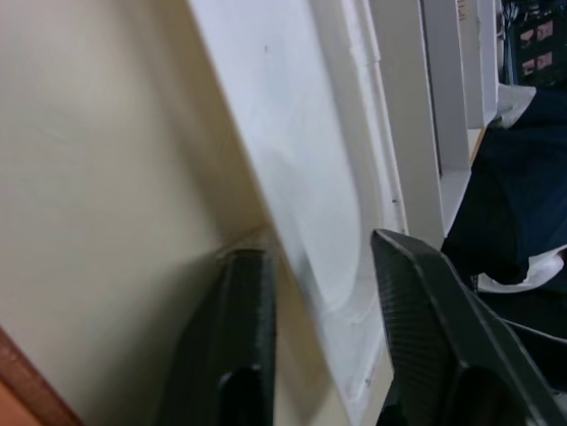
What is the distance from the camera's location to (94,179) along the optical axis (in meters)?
0.067

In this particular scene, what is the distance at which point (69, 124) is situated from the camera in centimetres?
6.4

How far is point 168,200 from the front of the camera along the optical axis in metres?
0.079

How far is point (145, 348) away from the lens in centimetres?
7.4

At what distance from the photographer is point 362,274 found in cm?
14.6

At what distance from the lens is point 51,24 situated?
6.1 cm

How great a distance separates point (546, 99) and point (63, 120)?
102.9cm

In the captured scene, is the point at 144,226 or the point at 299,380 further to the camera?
the point at 299,380

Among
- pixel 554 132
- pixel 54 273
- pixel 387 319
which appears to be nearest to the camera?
pixel 54 273

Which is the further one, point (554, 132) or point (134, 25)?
point (554, 132)

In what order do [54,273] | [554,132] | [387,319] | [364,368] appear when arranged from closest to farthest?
[54,273]
[387,319]
[364,368]
[554,132]

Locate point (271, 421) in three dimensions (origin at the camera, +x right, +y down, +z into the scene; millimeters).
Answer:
(-2, 34, 64)

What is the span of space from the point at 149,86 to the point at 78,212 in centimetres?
2.7

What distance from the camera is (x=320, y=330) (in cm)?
10.7

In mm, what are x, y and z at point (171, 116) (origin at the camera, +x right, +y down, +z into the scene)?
(-22, -19, 79)

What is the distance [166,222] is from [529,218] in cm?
103.5

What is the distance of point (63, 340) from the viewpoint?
0.063m

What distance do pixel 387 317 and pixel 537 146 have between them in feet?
3.145

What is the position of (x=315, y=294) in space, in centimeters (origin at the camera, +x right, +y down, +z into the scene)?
(0.8, 2.2, 10.7)

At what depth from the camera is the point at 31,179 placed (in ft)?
0.197

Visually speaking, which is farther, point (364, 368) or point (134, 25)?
point (364, 368)

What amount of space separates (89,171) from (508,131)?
0.996 m
